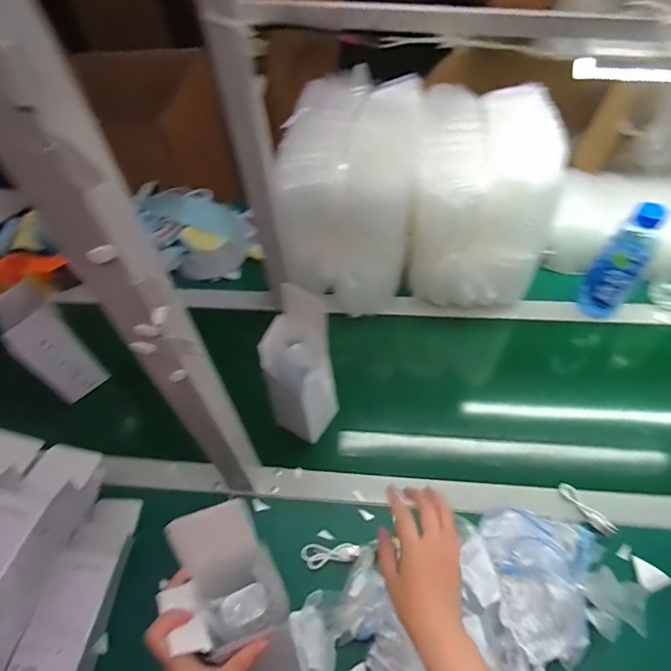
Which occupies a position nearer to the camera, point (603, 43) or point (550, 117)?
point (603, 43)

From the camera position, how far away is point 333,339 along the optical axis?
0.925 meters

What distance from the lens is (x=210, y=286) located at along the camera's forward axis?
91.0 cm

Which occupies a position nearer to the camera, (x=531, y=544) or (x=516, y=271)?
(x=531, y=544)

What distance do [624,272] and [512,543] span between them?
0.464 metres

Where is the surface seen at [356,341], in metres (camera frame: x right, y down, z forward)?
(0.044, 0.014, 0.951)

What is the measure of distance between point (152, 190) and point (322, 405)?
0.680 metres

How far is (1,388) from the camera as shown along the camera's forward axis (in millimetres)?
1232

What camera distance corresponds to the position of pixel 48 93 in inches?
8.43

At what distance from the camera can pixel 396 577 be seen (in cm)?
42.1

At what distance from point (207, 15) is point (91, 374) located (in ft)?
1.837

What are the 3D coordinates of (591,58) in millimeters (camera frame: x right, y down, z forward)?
(286, -310, 505)

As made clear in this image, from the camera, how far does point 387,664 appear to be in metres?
0.492

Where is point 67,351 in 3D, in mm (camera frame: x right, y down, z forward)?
(-415, 25, 698)

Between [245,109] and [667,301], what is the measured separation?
0.772 metres

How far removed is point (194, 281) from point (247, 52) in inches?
18.56

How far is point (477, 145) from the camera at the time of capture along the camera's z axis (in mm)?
699

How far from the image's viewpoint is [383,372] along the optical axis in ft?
3.501

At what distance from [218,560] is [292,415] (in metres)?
0.253

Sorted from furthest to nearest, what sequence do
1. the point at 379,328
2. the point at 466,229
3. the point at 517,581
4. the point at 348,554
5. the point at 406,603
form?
the point at 379,328 → the point at 466,229 → the point at 348,554 → the point at 517,581 → the point at 406,603

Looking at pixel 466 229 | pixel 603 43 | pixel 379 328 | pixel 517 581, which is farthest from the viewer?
pixel 379 328

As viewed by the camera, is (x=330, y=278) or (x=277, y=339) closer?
(x=277, y=339)

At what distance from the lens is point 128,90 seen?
1.197m
